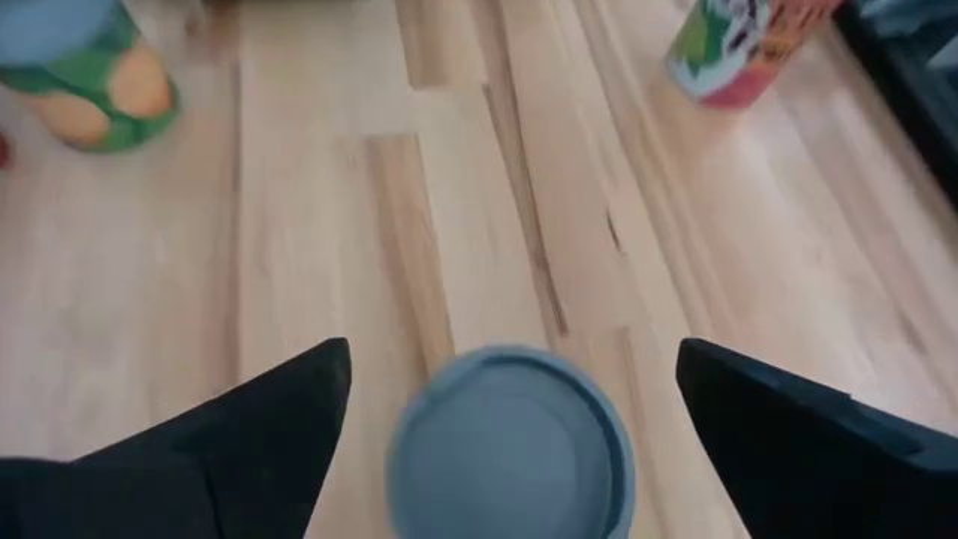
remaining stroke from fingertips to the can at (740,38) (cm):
18
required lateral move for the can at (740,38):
right
